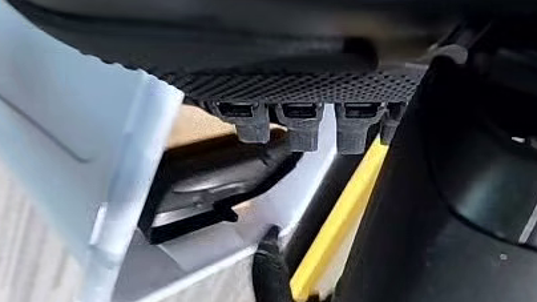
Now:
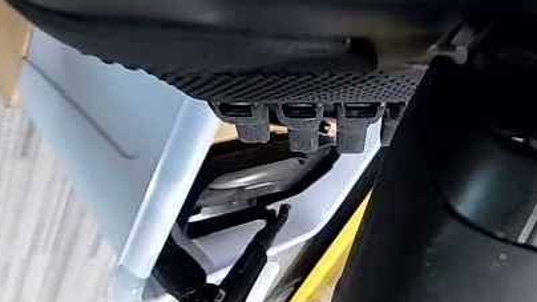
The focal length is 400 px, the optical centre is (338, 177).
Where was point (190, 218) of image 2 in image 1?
[154, 222]
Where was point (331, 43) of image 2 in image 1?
on the gripper
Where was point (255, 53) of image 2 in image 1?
on the gripper
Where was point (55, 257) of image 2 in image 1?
[16, 290]
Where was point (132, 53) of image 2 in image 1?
on the gripper
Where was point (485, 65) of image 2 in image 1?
on the gripper
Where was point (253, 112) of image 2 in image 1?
on the gripper
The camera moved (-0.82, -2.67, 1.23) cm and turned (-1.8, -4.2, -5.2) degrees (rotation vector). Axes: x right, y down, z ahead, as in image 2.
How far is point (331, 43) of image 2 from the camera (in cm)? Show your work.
Match in image 1: it moves with the camera, so can't triangulate
Depth ≈ 5.8 cm
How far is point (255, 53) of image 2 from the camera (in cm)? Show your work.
Match in image 1: it moves with the camera, so can't triangulate
Depth ≈ 5.9 cm
